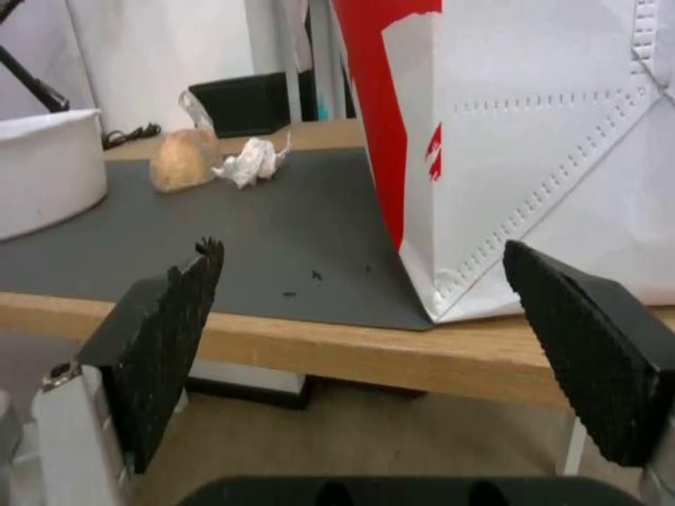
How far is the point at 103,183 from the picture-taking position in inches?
19.65

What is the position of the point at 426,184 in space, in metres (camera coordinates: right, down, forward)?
(0.050, -0.030, 0.196)

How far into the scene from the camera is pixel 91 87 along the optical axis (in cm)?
100.0

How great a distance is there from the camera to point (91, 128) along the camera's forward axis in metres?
0.464

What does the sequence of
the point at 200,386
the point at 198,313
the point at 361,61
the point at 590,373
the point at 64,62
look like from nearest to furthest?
the point at 590,373, the point at 198,313, the point at 361,61, the point at 64,62, the point at 200,386

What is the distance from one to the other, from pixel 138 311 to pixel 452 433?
1.147 m

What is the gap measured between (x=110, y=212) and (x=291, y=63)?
74.5cm

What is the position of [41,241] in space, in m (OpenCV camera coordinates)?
(-0.360, -0.011, 0.408)

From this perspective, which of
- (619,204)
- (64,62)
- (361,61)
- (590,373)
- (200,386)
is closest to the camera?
(590,373)

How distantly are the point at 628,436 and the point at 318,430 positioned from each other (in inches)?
44.41

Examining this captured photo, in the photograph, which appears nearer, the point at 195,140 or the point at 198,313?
the point at 198,313

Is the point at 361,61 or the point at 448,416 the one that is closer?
the point at 361,61

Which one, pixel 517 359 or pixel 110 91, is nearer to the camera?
pixel 517 359

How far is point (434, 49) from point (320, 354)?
0.151m

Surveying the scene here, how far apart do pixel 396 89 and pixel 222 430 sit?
3.767 feet

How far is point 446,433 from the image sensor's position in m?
1.075

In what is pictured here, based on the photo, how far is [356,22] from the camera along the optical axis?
21.8 centimetres

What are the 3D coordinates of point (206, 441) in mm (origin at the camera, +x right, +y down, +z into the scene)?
(-432, 459, 1103)

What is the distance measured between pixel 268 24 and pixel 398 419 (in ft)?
3.228

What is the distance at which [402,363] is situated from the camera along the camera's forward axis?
20.4 centimetres

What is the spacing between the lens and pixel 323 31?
1.120m

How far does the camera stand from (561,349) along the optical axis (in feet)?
0.312

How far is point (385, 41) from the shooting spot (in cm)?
19.9
